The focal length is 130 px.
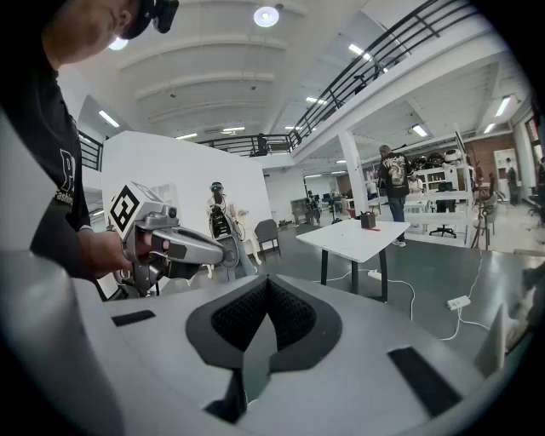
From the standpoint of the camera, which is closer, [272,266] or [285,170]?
[272,266]

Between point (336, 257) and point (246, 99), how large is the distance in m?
6.94

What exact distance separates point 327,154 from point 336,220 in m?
3.23

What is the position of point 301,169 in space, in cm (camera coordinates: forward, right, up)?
(541.9, 140.1, 198.2)

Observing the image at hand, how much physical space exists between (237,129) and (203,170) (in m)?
5.43

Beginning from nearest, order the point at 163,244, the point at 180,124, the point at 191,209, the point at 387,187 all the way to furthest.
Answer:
the point at 163,244, the point at 387,187, the point at 191,209, the point at 180,124

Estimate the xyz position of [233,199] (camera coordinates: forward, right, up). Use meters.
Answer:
(2.651, -0.769, 0.318)

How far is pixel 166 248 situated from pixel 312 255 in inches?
99.25

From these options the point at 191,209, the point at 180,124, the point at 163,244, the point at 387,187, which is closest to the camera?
the point at 163,244

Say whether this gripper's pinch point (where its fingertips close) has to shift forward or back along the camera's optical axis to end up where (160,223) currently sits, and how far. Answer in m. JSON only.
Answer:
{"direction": "forward", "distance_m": 0.061}

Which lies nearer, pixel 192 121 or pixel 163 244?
pixel 163 244

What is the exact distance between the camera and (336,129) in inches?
99.03

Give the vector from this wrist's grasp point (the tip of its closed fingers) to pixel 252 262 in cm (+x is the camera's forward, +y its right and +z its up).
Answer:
(240.6, -35.2, -92.5)

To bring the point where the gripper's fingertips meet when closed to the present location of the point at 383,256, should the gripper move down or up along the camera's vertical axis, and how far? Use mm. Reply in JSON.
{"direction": "down", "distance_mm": 293}

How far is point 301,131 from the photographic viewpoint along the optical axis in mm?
4334

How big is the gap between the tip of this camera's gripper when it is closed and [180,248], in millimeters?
127

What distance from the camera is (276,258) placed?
257.4cm

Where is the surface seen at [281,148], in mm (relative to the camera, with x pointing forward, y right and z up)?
(4819, 454, 2656)

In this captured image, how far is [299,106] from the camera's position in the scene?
4.73 m

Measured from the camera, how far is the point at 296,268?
2021mm

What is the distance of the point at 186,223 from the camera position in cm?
228.0

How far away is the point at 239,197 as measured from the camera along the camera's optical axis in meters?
2.70

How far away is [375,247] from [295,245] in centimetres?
253.0

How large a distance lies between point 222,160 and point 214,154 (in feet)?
0.76

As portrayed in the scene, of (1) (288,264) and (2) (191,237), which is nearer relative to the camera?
(2) (191,237)

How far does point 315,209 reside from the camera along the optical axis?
16.129 ft

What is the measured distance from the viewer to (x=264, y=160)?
4.39m
